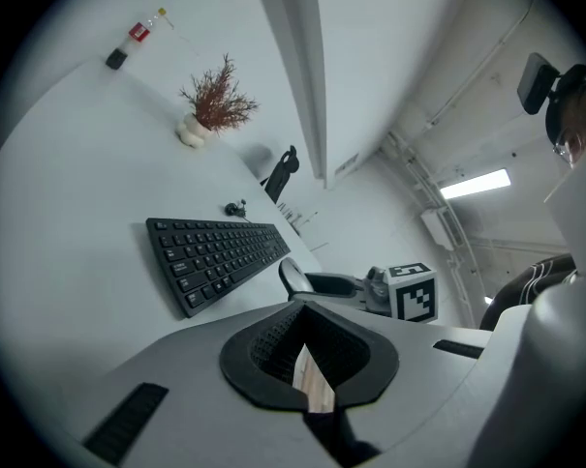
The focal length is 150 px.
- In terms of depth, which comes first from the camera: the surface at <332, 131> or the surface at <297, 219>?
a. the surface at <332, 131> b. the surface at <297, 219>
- a
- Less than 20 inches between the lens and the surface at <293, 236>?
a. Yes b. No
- b
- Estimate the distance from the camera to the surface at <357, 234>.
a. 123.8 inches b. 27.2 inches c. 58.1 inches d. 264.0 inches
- a
